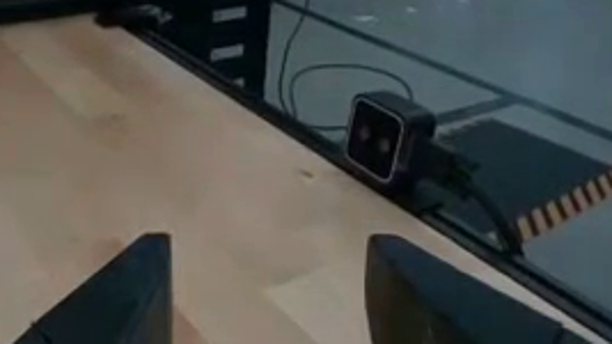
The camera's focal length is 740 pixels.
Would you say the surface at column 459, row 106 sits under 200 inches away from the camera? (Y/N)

Y

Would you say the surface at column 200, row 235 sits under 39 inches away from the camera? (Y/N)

Y

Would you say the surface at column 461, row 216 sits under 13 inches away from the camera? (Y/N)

N

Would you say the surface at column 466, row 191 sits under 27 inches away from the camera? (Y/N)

Y

